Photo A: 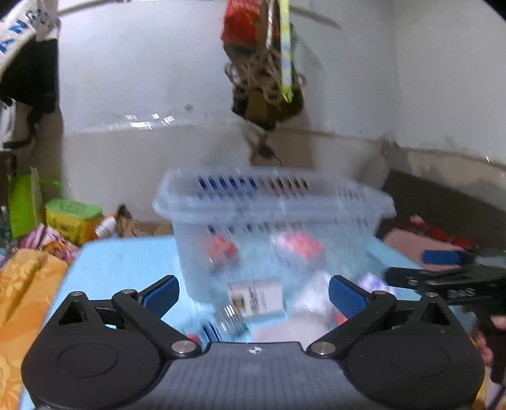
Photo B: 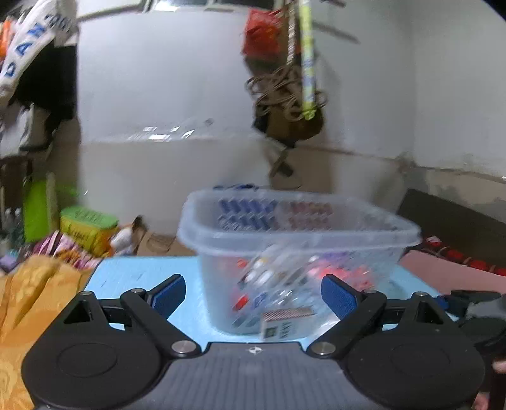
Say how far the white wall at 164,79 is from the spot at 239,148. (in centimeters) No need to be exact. ~47 cm
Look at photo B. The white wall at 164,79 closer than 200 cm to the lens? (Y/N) Y
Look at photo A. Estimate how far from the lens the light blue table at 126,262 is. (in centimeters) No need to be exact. ~31 cm
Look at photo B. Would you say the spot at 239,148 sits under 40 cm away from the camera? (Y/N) N
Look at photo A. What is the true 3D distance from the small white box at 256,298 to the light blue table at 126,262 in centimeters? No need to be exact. ~20 cm
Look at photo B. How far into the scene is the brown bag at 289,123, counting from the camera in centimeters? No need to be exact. ~77 cm
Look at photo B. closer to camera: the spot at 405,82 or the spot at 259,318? the spot at 259,318
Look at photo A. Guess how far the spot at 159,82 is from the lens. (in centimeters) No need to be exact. ~82 cm
